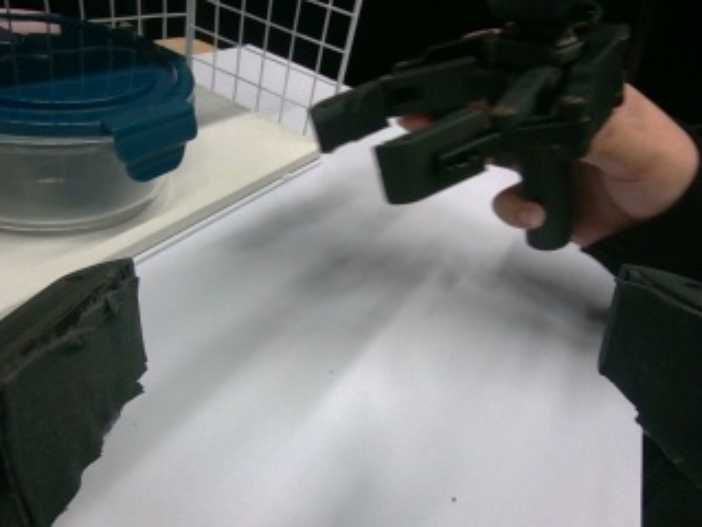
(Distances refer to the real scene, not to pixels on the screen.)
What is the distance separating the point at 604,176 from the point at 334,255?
6.21 inches

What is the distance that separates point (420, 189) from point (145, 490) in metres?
0.147

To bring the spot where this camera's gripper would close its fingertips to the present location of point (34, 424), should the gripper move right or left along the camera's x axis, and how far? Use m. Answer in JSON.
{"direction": "left", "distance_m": 0.041}

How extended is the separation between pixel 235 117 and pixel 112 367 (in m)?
0.357

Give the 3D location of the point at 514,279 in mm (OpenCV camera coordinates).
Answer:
(115, 12, 342)

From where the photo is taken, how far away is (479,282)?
1.080 feet

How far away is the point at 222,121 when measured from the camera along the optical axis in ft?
1.256

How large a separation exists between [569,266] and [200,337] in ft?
0.939

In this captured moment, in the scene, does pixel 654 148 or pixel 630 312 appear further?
pixel 654 148

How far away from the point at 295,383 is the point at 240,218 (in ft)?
0.435

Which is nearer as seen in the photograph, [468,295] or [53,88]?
[53,88]

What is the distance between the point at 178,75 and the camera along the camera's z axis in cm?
25.1

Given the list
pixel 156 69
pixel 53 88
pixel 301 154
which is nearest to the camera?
pixel 53 88

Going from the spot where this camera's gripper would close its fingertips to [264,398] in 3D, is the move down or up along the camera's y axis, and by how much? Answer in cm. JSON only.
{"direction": "down", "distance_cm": 5.3}

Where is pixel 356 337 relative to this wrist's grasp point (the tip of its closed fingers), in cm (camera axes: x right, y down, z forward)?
(-0.1, 3.2, 14.3)

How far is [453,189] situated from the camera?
17.03 inches

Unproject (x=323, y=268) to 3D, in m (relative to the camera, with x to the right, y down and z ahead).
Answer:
(-0.017, 0.003, 0.295)

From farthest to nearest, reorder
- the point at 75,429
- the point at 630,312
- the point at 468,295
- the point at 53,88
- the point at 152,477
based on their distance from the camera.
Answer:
the point at 468,295 → the point at 53,88 → the point at 152,477 → the point at 630,312 → the point at 75,429

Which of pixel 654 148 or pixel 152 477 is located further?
pixel 654 148

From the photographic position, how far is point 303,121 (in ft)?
1.517

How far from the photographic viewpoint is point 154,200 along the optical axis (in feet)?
0.914

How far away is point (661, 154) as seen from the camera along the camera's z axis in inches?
9.35

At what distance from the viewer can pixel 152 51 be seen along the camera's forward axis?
266 mm

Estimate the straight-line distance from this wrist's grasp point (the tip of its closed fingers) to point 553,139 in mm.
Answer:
108

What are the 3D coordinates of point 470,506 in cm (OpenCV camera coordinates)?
(4.9, 10.0, 19.9)

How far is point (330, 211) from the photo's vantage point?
0.348m

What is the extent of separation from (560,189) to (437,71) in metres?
0.092
